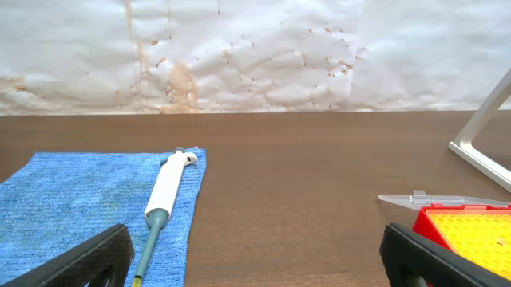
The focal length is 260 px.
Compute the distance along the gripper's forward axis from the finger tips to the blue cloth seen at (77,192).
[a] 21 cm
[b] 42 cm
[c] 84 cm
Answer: [a]
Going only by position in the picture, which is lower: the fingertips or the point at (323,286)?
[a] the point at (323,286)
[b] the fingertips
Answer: [a]
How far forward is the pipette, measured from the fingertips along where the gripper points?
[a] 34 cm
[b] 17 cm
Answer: [b]
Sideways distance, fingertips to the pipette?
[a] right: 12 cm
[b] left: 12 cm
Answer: [b]
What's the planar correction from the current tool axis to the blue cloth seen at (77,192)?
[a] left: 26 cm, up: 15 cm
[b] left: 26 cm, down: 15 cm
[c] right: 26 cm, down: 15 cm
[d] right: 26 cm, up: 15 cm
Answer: [b]
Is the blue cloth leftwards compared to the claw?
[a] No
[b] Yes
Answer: [b]
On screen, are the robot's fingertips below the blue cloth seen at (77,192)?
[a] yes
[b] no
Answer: [a]
